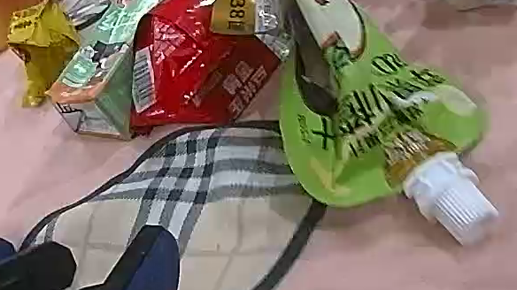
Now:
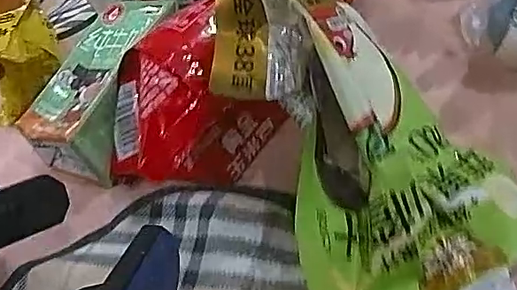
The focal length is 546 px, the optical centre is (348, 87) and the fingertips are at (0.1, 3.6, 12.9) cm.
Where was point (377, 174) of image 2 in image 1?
[342, 79]
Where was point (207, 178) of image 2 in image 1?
[212, 116]
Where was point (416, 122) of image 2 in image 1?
[379, 51]
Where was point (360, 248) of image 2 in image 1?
[334, 141]
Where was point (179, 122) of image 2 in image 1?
[186, 68]
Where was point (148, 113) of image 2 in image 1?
[161, 61]
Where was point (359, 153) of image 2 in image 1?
[329, 68]
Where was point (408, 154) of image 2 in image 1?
[370, 70]
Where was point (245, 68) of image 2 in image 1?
[238, 16]
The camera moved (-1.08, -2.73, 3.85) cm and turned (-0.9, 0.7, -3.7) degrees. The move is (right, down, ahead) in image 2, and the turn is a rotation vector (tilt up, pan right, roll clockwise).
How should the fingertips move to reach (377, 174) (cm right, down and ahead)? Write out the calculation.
In image 1: (342, 79)
Lens distortion: small
Without the rotation = (342, 79) rotated by (0.9, -0.7, 3.7) degrees = (336, 70)
Parallax in y = 70 - 174 = -104 px
Pixels from centre = 70 - 87 = -17 px
Depth = (focal length * move down - pixels from centre * move ahead) / parallax = (546 * (-2.73) - (-17) * 3.85) / (-104) = (-1490.58 - (-65.45)) / (-104) = -1425.13 / (-104) = 13.7 cm
Right of the camera = (x - centre x) * depth / focal length = (377 - 348) * 13.7 / 546 = 0.7 cm
Down from the camera = (y - centre y) * depth / focal length = (174 - 87) * 13.7 / 546 = 2.2 cm
Offset = (right, down, depth) - fingertips = (0.7, 2.2, 13.7) - (0.1, 3.6, 12.9) = (0.6, -1.4, 0.8) cm
Between the fingers? maybe
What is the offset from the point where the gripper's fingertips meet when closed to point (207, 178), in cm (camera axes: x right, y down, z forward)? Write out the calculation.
In image 1: (212, 116)
Lens distortion: small
Without the rotation = (212, 116) rotated by (0.9, -0.7, 3.7) degrees = (204, 98)
Parallax in y = 98 - 178 = -80 px
Pixels from centre = 98 - 87 = 11 px
Depth = (focal length * move down - pixels from centre * move ahead) / parallax = (546 * (-2.73) - 11 * 3.85) / (-80) = (-1490.58 - 42.35) / (-80) = -1532.93 / (-80) = 19.2 cm
Right of the camera ≈ -5.1 cm
Down from the camera ≈ 3.3 cm
Offset = (right, down, depth) - fingertips = (-5.1, 3.3, 19.2) - (0.1, 3.6, 12.9) = (-5.2, -0.3, 6.3) cm
Between the fingers? no
